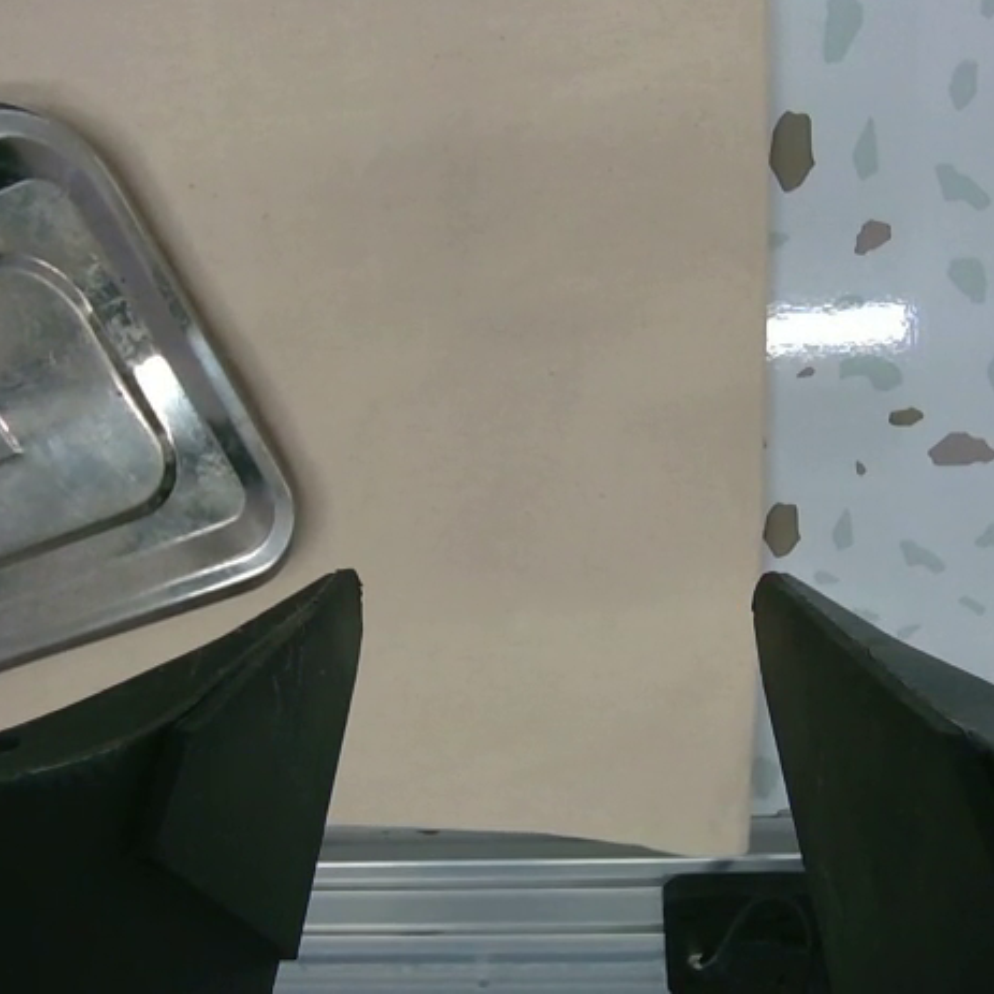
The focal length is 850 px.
Input: What's the forward offset of the smooth tan cloth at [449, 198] from the fingertips along the tool axis? [centimeters] Leave out the unit.
Output: 13.8
Input: Please say whether the smooth tan cloth lies to the right of the robot's hand.
Output: no
